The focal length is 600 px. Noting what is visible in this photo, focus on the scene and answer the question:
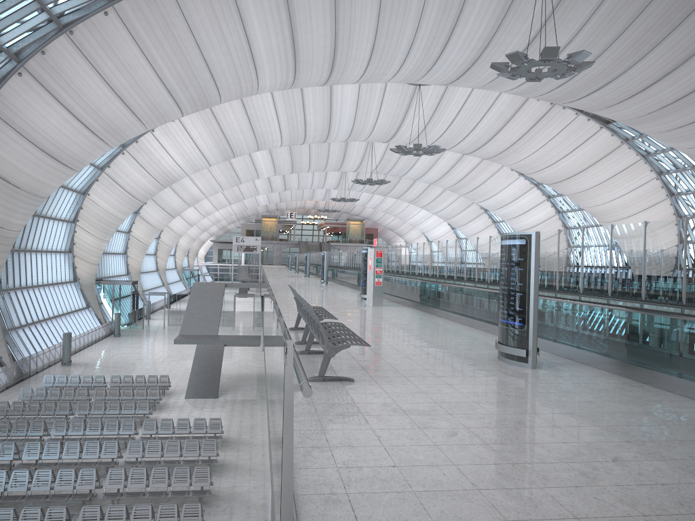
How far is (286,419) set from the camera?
254 cm

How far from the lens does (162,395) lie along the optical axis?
2739cm

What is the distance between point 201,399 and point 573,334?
20.9 meters

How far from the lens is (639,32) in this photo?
28.7 m

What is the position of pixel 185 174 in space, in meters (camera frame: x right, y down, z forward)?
(-13.13, -7.02, 48.81)

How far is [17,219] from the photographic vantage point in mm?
29688

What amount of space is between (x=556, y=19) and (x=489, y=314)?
2111 centimetres

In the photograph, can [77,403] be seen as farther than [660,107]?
No

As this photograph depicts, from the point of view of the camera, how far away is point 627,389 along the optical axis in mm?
7055

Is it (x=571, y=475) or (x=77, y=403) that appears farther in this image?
(x=77, y=403)

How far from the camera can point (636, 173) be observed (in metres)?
48.9

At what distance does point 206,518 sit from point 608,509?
1314cm

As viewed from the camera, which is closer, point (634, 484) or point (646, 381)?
point (634, 484)

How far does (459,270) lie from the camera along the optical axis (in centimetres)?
1921

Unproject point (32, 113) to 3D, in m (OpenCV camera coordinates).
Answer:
(-13.56, -6.32, 25.89)

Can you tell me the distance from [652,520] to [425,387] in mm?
3557

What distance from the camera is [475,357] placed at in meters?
9.07

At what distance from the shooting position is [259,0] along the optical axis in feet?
83.5

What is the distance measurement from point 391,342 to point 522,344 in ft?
8.93

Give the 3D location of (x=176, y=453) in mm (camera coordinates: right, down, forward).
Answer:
(-5229, 5892, 18366)

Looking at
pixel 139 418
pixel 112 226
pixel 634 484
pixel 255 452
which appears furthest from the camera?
pixel 112 226

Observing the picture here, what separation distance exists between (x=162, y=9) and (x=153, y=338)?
1108 inches

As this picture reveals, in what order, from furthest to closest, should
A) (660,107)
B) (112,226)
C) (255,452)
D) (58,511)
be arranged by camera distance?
(112,226) > (660,107) > (255,452) > (58,511)
